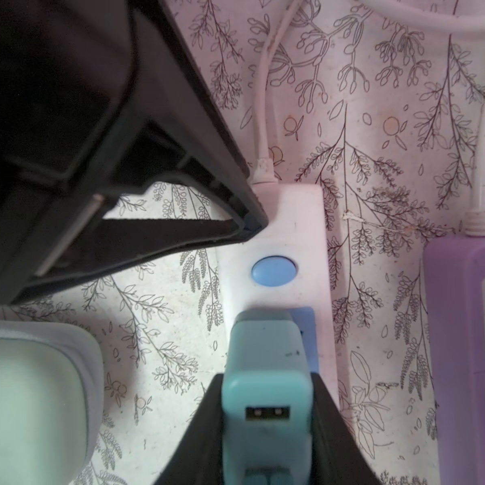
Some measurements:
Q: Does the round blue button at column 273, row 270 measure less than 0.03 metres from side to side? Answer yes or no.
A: yes
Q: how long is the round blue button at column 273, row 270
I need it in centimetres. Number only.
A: 2
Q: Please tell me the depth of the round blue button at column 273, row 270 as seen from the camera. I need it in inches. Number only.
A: 5
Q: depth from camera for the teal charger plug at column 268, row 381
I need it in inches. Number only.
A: 3
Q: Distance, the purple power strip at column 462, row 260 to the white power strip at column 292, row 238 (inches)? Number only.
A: 3
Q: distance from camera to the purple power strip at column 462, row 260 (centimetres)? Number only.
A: 13
